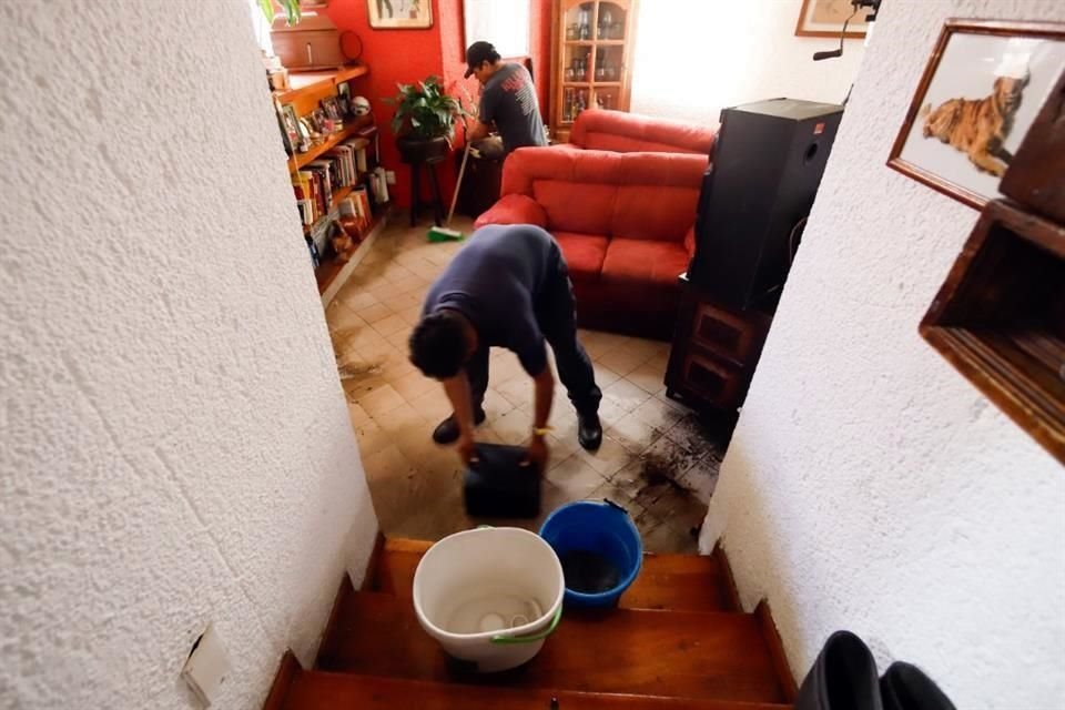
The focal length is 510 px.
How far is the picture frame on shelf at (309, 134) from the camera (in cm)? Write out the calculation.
Opposite edges: (302, 117), (305, 152)
Physical size ~ 19.8 cm
Apparent size = sqrt((305 - 302)**2 + (152 - 117)**2) = 35 px
Distance = focal length * physical size / apparent size = 510 * 19.8 / 35 = 288.5 cm
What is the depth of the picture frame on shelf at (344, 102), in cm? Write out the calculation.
Opposite edges: (342, 82), (344, 117)
Physical size ~ 24.9 cm
Apparent size = sqrt((344 - 342)**2 + (117 - 82)**2) = 35 px
Distance = focal length * physical size / apparent size = 510 * 24.9 / 35 = 362.8 cm
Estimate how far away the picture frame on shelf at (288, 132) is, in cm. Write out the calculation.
Opposite edges: (279, 103), (292, 154)
Physical size ~ 28.8 cm
Apparent size = sqrt((292 - 279)**2 + (154 - 103)**2) = 53 px
Distance = focal length * physical size / apparent size = 510 * 28.8 / 53 = 277.1 cm
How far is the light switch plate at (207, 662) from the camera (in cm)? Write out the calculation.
Opposite edges: (210, 624), (201, 709)
Physical size ~ 12.6 cm
Apparent size = sqrt((210 - 201)**2 + (709 - 624)**2) = 85 px
Distance = focal length * physical size / apparent size = 510 * 12.6 / 85 = 75.6 cm
